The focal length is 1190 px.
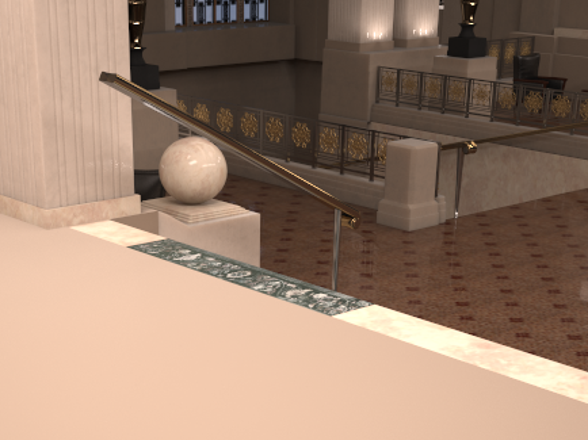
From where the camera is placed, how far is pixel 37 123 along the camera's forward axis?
774 cm

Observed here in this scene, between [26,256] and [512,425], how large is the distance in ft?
11.5

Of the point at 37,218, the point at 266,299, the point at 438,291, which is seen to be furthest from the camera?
the point at 438,291

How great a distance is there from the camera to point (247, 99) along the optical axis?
2671 cm

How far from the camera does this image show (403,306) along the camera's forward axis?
31.6 feet

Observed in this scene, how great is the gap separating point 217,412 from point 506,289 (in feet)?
18.7

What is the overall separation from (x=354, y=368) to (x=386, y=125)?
1325 cm

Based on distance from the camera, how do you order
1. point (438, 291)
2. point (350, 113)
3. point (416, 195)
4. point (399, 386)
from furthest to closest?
point (350, 113), point (416, 195), point (438, 291), point (399, 386)

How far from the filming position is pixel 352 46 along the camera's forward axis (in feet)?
61.7

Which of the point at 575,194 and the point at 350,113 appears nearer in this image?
the point at 575,194

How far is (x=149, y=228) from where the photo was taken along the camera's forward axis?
839cm

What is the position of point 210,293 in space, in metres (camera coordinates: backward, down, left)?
(-6.54, 0.39, 0.45)

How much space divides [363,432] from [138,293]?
2.17 meters

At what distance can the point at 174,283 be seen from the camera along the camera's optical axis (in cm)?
670

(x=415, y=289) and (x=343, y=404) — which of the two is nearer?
(x=343, y=404)

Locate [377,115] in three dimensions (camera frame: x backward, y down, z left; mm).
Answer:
(-18631, -1512, -1242)

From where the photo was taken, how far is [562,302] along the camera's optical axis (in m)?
9.83

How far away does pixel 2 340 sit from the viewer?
5709mm

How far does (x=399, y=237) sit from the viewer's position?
1182 centimetres

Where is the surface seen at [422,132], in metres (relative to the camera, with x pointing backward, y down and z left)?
(-17.97, -1.23, -1.85)

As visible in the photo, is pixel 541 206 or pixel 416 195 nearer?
pixel 416 195

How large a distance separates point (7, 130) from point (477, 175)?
10.3 metres

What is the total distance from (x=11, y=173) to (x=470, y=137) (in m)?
10.3
